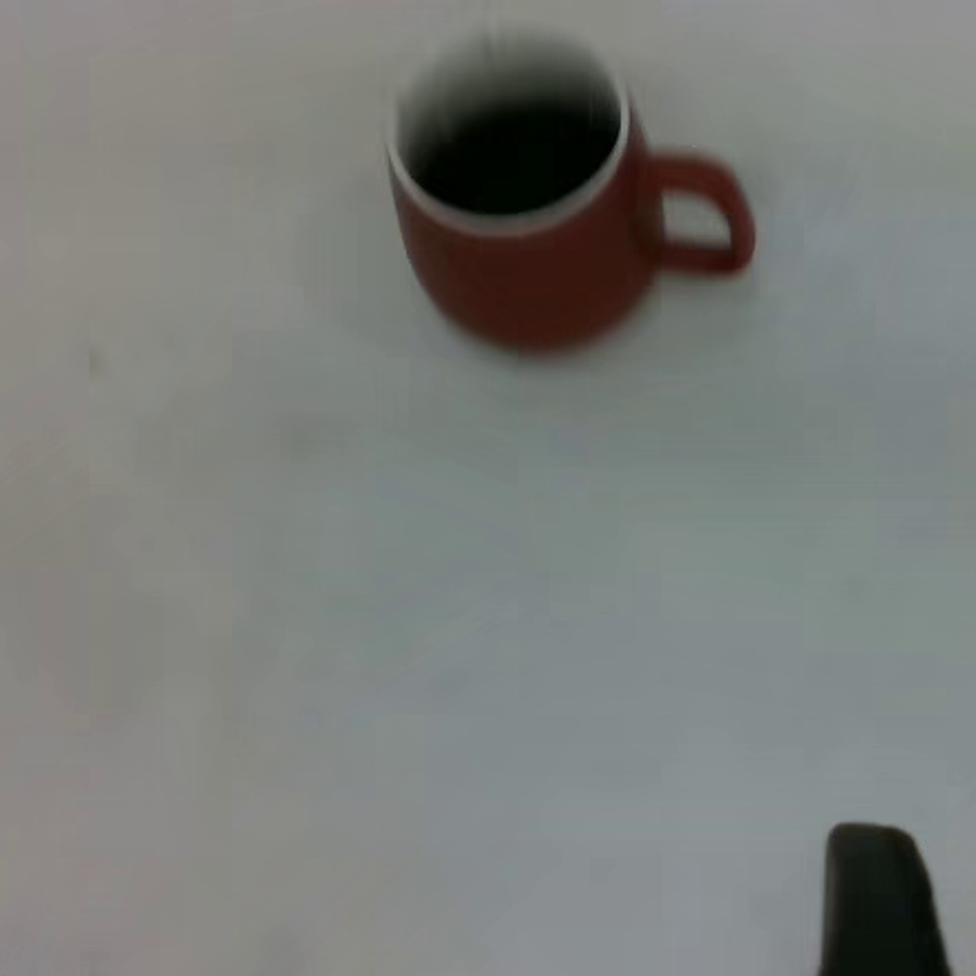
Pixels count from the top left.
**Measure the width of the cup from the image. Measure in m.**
0.094 metres

